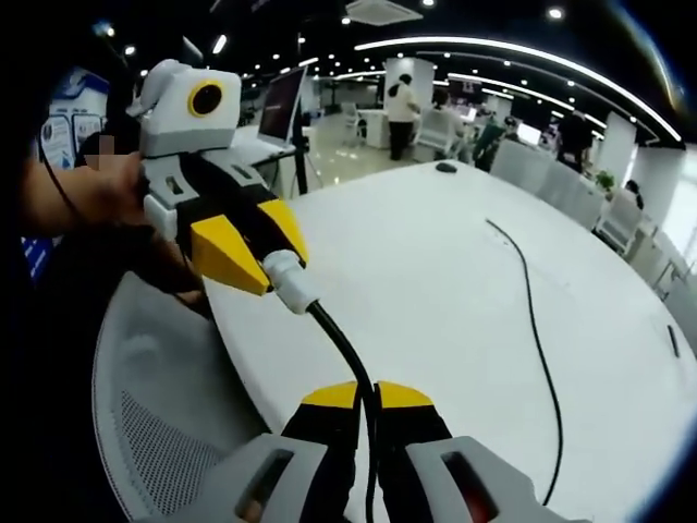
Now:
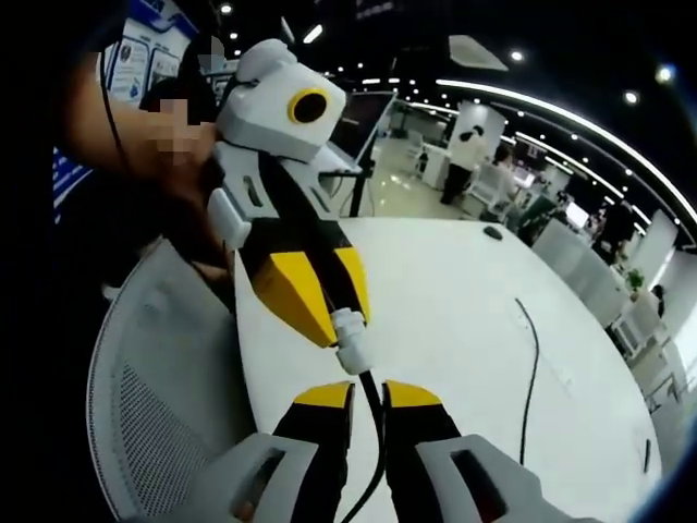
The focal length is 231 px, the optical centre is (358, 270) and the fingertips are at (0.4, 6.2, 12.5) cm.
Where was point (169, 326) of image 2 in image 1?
[157, 351]
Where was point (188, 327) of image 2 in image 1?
[177, 348]
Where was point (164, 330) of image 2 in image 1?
[153, 356]
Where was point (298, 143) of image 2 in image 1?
[209, 132]
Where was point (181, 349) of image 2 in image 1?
[174, 370]
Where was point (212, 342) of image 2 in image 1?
[204, 356]
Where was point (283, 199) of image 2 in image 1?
[204, 181]
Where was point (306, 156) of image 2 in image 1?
[222, 141]
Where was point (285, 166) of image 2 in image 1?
[205, 157]
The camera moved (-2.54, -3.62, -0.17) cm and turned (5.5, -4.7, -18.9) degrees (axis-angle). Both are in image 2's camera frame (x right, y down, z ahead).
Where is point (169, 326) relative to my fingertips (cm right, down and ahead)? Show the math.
In image 1: (157, 351)
Lens distortion: too large to triangulate
Estimated depth: about 20.1 cm
Right of the camera: about -22.7 cm
Down from the camera: about 6.7 cm
Offset = (right, down, depth) - fingertips = (-22.7, 6.7, 20.1) - (0.4, 6.2, 12.5) = (-23.1, 0.5, 7.6) cm
Would the fingertips close on that exact spot? no
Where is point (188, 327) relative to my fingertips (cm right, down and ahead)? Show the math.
In image 1: (177, 348)
Lens distortion: too large to triangulate
Estimated depth: about 23.7 cm
Right of the camera: about -22.4 cm
Down from the camera: about 7.5 cm
Offset = (right, down, depth) - fingertips = (-22.4, 7.5, 23.7) - (0.4, 6.2, 12.5) = (-22.8, 1.3, 11.2) cm
Would the fingertips close on that exact spot? no
